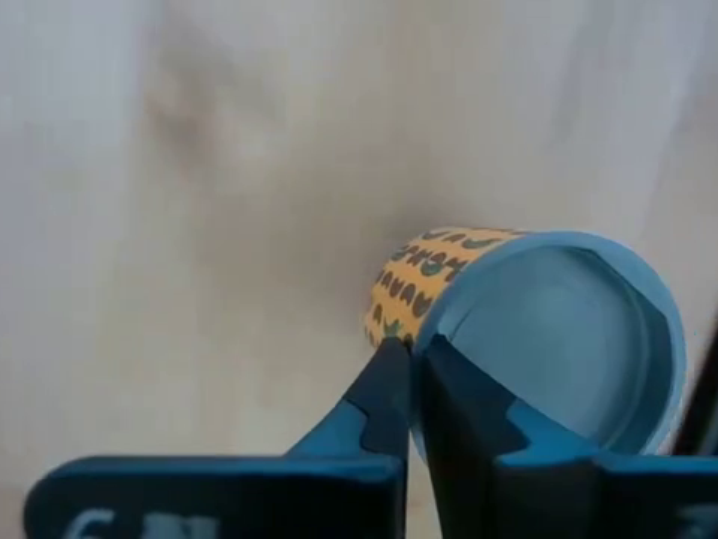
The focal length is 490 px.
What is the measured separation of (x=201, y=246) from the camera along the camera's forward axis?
17.3cm

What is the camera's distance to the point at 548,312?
0.411 ft

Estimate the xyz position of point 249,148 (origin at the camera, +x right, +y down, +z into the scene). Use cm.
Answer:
(-3.8, -4.1, 16.7)

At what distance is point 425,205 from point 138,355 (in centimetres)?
12.0

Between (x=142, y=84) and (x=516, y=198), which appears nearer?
(x=142, y=84)

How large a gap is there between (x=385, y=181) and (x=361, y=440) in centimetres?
12.5

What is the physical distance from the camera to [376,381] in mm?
80

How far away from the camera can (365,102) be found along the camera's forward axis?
0.168m

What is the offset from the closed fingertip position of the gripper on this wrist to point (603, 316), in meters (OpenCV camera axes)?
(0.054, -0.008, 0.018)

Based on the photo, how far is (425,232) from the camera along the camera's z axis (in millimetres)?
174

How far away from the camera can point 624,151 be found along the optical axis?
0.181 metres

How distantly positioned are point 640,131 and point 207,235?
165mm

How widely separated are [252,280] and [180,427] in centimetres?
6.5

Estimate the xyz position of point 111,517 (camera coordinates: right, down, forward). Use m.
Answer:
(-0.019, 0.019, 0.037)

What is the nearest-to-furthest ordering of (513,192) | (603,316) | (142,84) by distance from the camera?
(603,316)
(142,84)
(513,192)

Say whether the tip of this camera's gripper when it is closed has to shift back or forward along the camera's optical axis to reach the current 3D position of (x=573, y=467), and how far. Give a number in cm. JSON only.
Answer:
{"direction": "back", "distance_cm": 7.0}

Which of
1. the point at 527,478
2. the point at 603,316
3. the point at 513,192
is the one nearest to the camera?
the point at 527,478

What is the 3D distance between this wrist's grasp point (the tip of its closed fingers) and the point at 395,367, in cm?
2.3

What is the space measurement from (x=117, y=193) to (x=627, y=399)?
17.2 cm

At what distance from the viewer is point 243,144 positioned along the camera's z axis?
16.7 cm

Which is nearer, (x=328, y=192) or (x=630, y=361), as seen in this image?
(x=630, y=361)

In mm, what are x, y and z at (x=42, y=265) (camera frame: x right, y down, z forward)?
(-111, -1, 169)

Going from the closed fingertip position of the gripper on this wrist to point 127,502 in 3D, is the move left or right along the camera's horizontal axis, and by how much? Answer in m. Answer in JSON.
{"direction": "left", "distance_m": 0.028}

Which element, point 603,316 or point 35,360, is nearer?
point 603,316

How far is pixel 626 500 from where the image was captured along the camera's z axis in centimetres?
3.5

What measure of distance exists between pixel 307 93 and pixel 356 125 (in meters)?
0.020

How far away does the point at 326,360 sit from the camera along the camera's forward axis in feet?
0.614
